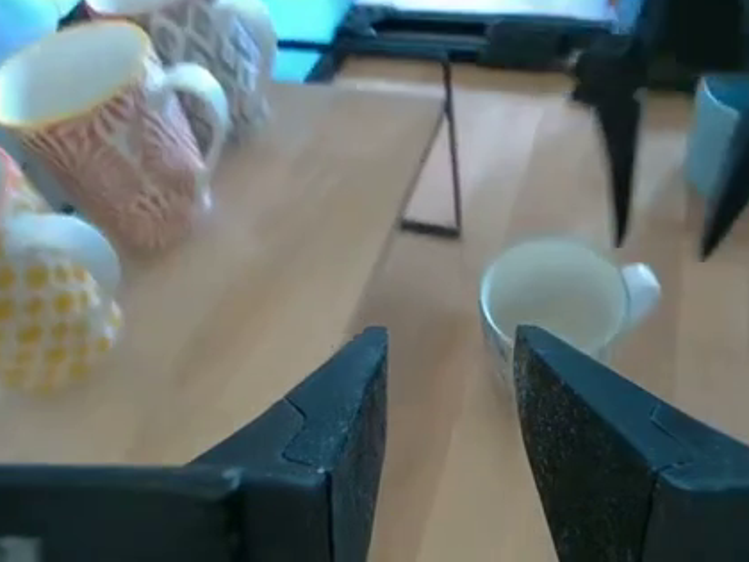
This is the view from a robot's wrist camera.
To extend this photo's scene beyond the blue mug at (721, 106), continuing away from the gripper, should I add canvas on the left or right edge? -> right
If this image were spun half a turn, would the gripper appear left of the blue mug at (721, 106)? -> no
